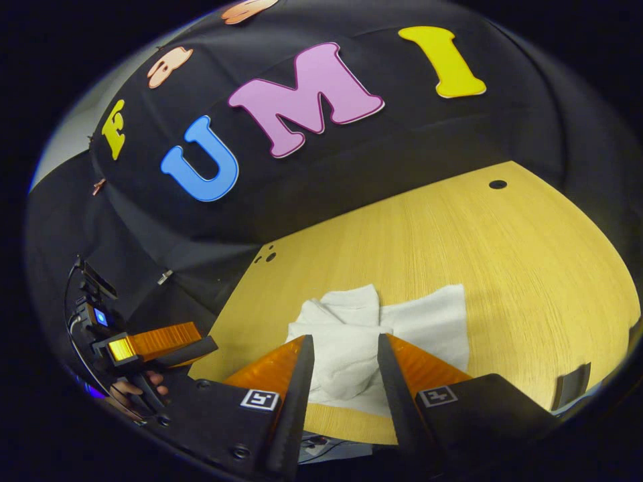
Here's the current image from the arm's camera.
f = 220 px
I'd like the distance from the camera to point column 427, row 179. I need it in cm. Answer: Estimated at 60.2 centimetres.
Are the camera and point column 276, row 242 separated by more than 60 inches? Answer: nope
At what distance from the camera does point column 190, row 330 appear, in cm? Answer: About 27.0 centimetres from the camera.
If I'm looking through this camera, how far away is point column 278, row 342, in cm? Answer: I'd say 42.7 centimetres.
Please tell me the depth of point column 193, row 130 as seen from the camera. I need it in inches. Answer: 20.4 inches.
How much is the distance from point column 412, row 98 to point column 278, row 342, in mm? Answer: ~759 millimetres
